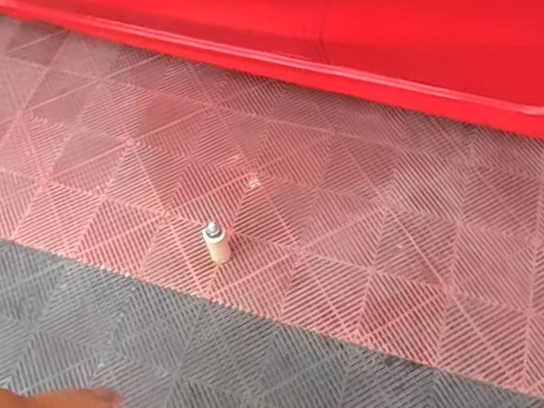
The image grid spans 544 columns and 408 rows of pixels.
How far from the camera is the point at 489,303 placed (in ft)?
4.210

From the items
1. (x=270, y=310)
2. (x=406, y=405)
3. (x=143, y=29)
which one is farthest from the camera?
(x=143, y=29)

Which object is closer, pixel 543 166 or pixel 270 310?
pixel 270 310

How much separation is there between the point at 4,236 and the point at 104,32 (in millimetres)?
669

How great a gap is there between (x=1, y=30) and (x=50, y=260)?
3.064 ft

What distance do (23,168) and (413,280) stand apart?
3.969ft

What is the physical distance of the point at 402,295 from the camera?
1288 mm

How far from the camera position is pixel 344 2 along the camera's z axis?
1.175 m

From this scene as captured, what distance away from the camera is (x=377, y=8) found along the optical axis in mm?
1176

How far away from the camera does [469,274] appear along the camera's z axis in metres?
1.319

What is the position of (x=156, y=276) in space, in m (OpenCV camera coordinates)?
(-0.314, 0.195, 1.354)

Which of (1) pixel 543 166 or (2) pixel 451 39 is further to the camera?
(1) pixel 543 166

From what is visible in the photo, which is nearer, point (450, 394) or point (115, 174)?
point (450, 394)

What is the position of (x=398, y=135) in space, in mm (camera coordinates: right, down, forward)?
(390, -210, 1540)

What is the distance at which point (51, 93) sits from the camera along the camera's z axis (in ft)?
5.451

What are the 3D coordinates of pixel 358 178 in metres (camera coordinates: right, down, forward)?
(0.256, -0.076, 1.473)

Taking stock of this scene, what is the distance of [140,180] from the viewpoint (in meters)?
1.498

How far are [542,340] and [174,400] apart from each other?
3.008ft

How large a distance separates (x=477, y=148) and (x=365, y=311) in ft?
2.036

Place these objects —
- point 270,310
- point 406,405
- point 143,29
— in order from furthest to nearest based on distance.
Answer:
1. point 143,29
2. point 270,310
3. point 406,405

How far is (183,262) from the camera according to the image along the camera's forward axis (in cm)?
136.5

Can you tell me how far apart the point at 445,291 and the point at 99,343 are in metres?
0.905

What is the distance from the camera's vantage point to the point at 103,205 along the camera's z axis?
145.8 cm
